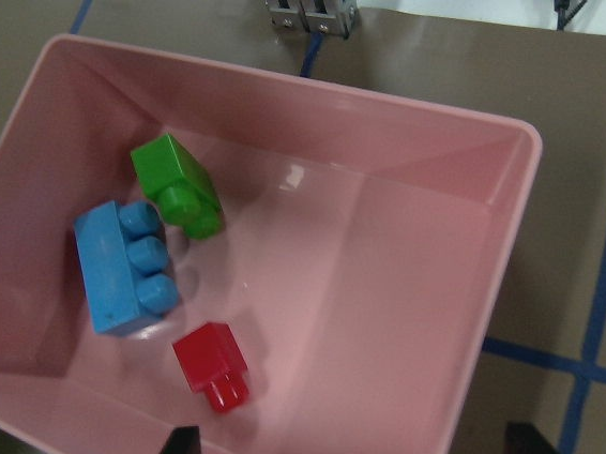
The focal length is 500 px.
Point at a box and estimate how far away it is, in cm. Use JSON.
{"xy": [351, 272], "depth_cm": 35.4}
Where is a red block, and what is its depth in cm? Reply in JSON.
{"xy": [209, 356], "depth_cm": 32.5}
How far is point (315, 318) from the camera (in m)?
0.352
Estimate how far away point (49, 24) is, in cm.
48.8
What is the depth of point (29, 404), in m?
0.318
